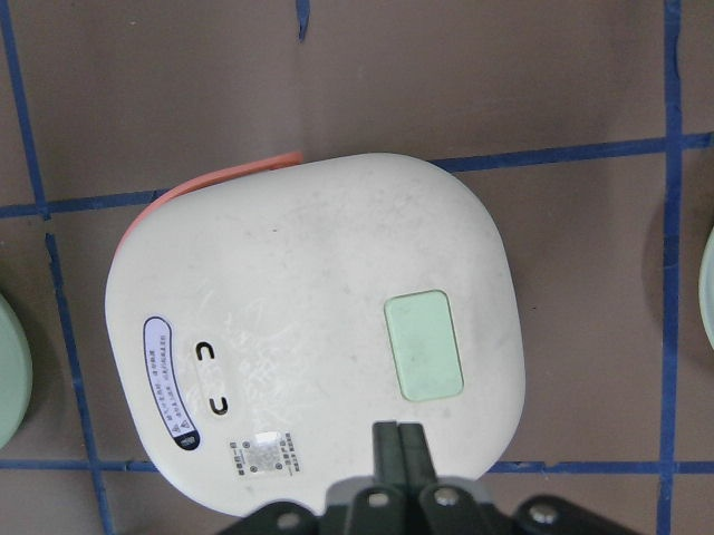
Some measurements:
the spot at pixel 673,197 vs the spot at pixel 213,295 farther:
The spot at pixel 673,197
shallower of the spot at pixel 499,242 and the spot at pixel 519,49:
The spot at pixel 499,242
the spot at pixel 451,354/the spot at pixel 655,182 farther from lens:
The spot at pixel 655,182
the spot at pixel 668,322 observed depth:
365 millimeters
